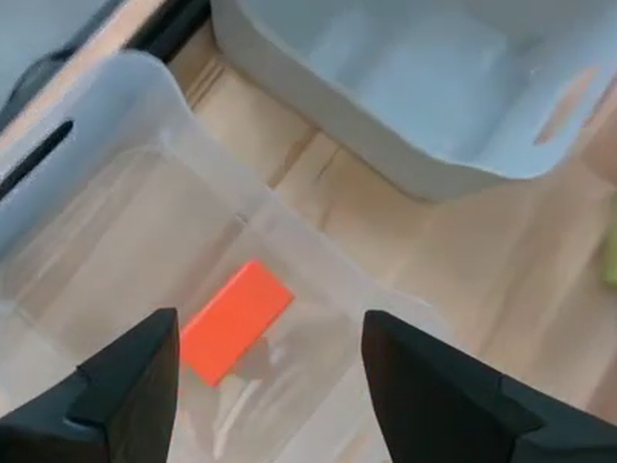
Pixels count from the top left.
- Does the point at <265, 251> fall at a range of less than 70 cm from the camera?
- Yes
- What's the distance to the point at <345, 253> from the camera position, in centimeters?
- I'd say 29.6 cm.
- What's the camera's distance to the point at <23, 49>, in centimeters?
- Roughly 104.2 cm from the viewpoint.
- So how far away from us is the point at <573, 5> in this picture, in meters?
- Maybe 0.307 m.
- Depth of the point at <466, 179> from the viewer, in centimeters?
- 25.8 cm from the camera.
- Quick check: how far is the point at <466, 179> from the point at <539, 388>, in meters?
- Straight line: 0.141 m.
